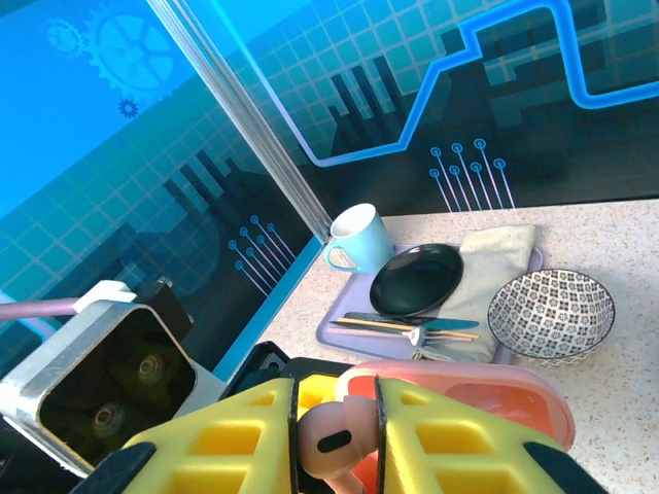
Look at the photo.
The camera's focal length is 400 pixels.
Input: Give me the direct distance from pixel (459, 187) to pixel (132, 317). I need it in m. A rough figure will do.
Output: roughly 0.64 metres
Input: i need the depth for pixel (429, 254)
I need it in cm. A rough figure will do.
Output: The depth is 63 centimetres.
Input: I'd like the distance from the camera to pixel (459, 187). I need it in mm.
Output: Estimated at 680 millimetres.
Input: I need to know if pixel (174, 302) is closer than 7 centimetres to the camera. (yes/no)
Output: No.
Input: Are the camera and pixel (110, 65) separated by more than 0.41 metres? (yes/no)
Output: Yes.
